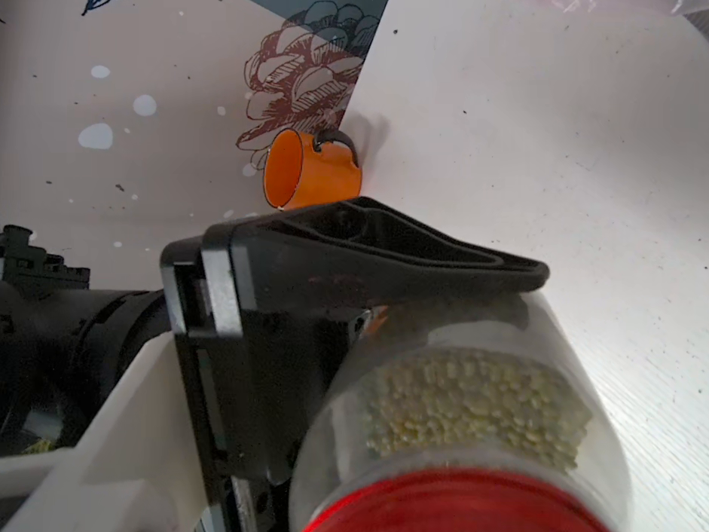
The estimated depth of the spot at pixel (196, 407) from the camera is 16 cm.
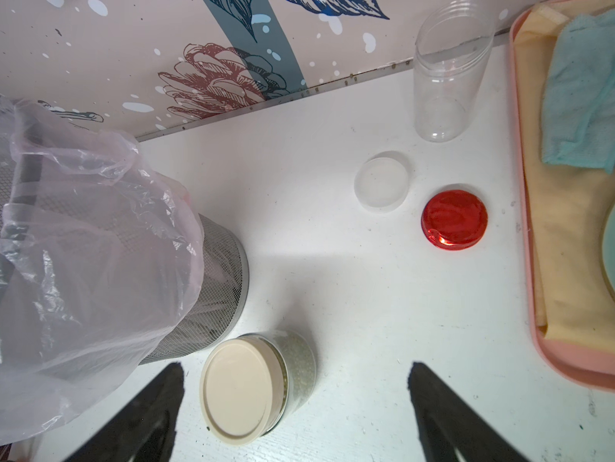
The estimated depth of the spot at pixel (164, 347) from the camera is 28 cm.
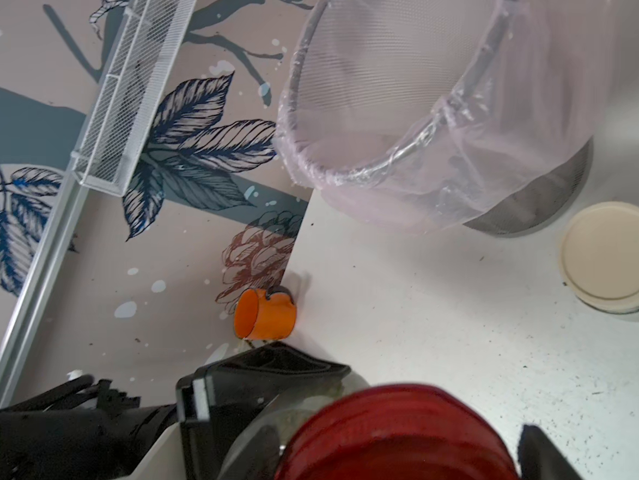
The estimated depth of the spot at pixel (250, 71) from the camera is 75 cm.
